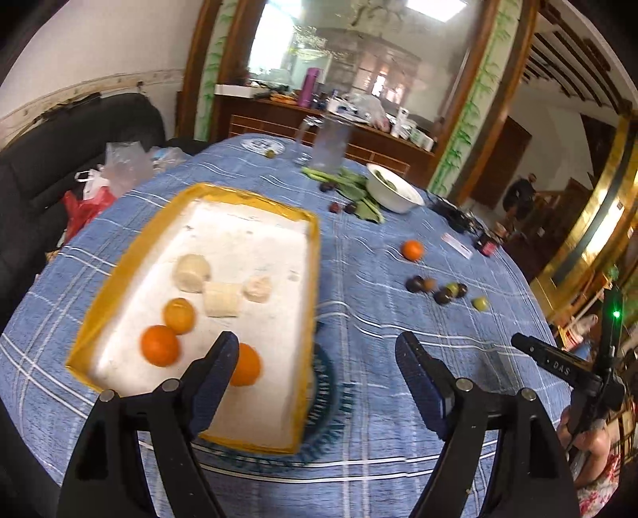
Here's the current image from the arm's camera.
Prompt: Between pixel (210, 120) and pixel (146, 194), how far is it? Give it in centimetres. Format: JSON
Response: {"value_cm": 114.1}

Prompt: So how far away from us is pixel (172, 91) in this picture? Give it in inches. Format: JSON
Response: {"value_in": 42.7}

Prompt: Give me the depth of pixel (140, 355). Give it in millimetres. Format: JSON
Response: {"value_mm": 165}

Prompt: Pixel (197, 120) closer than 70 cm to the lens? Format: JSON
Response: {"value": false}

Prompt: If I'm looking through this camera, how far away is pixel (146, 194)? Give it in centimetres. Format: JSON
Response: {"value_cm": 31.6}

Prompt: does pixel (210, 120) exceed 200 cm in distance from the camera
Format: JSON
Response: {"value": false}

